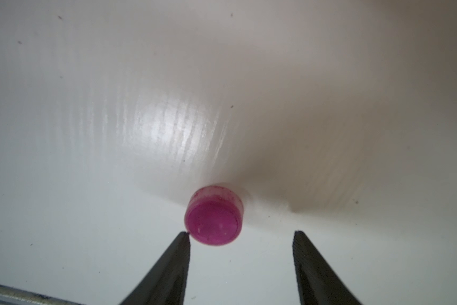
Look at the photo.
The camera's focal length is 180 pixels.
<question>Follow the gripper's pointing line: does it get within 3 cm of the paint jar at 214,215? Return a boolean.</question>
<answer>True</answer>
